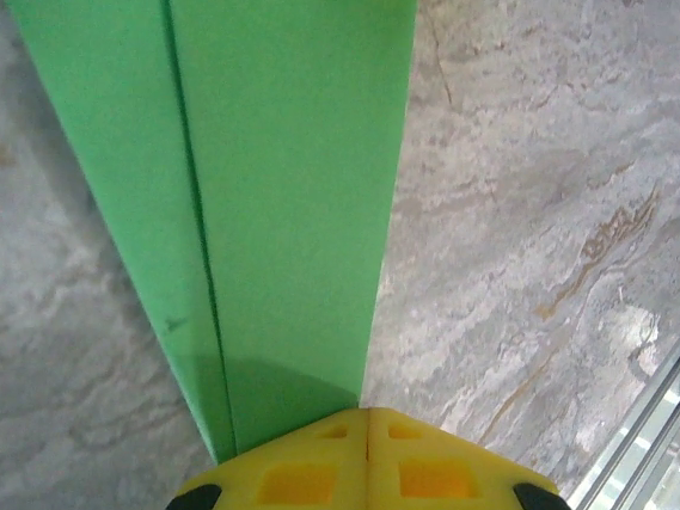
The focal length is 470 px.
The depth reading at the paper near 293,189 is 7.1 centimetres.
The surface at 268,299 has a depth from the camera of 7.2 centimetres.
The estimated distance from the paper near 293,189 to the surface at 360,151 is 1.4 centimetres.
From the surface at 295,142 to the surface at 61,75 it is 3.0 centimetres.
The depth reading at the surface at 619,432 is 18.2 centimetres.
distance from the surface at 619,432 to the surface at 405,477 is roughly 15.7 centimetres
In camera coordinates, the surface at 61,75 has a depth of 5.4 centimetres.
